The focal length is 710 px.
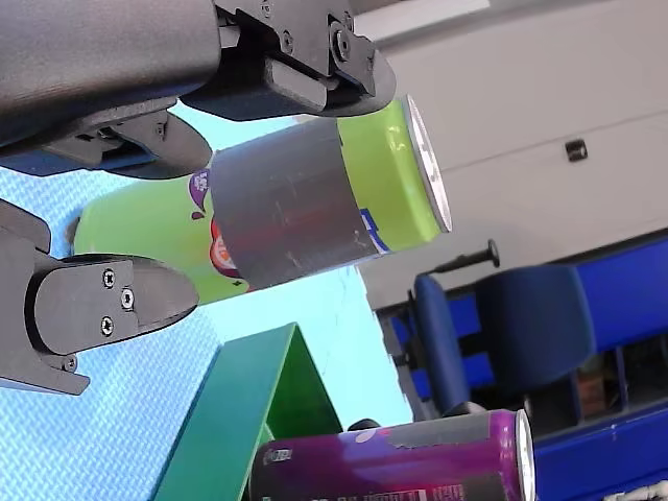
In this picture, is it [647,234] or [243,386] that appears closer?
[243,386]

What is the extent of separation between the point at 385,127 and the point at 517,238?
2.335 meters

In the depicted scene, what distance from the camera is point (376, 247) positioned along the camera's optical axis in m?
0.246

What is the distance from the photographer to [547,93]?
2172mm

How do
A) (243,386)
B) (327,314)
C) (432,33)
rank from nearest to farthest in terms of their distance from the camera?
(243,386), (327,314), (432,33)

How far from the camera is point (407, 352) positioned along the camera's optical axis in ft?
7.323

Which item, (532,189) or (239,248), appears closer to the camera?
(239,248)

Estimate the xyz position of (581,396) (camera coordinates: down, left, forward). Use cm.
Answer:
(49.5, -133.9, 287.2)

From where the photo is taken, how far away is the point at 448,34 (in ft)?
7.110

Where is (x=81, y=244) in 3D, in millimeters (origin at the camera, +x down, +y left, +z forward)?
(-16, 80, 269)

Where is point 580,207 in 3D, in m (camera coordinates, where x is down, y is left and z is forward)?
(-0.284, -1.069, 2.320)

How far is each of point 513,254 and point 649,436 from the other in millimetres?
1141

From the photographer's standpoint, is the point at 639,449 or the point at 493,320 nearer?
the point at 493,320

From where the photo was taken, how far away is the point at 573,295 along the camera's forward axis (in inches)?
85.92

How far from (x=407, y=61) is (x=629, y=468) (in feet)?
6.696

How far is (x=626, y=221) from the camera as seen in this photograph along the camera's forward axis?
2.304 metres

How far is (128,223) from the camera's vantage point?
26.2 cm

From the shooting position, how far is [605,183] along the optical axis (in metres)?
2.261

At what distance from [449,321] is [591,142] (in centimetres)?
83.0

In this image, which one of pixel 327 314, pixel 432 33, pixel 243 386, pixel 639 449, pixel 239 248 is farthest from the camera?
pixel 639 449

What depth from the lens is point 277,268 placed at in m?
0.252

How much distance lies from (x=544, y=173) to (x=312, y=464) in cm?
222.0

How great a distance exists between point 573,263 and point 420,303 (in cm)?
73.9
